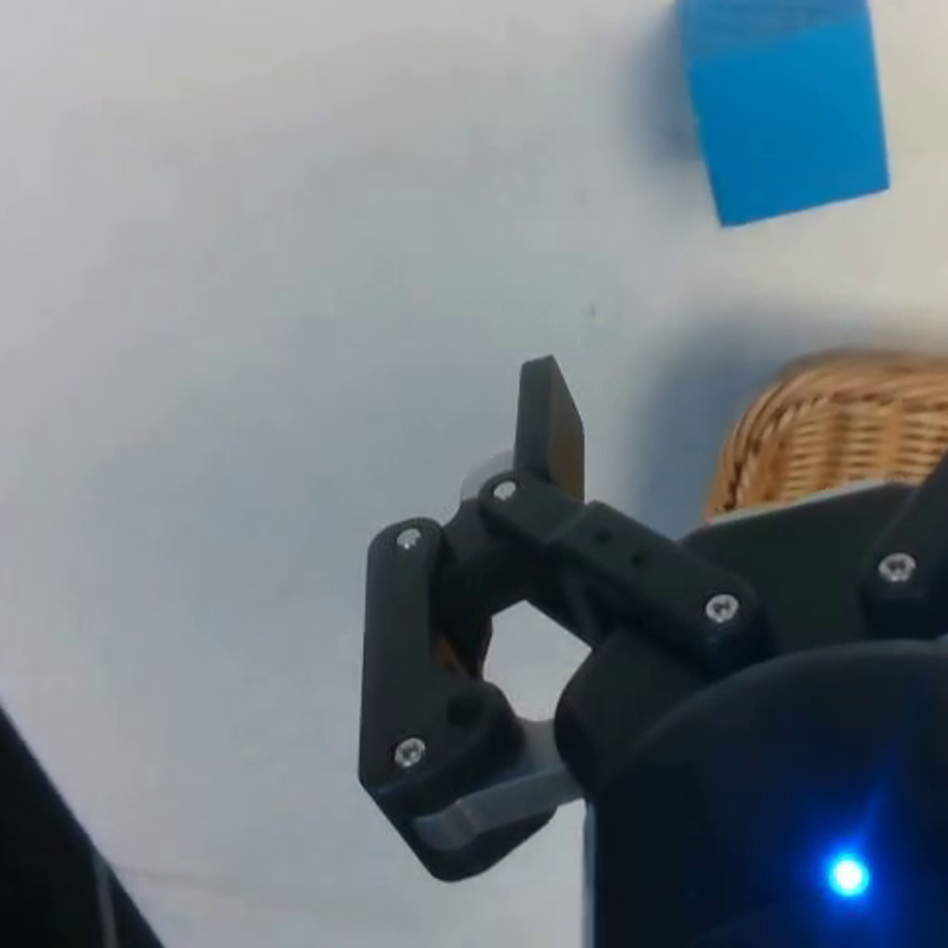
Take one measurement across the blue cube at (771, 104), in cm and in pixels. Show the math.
True size ≈ 4.7 cm
Edges: (696, 114), (878, 90)
Size in the image = sqrt((878 - 696)^2 + (114 - 90)^2) = 184 px
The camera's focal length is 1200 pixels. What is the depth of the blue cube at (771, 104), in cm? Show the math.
Distance from the camera = focal length * true size / size in the image = 1200 * 4.7 / 184 = 30.7 cm
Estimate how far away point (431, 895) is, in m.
0.65
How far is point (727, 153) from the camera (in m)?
0.32
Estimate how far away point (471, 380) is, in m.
0.43
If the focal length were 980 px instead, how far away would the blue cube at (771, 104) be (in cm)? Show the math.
Distance from the camera = focal length * true size / size in the image = 980 * 4.7 / 184 = 25.0 cm
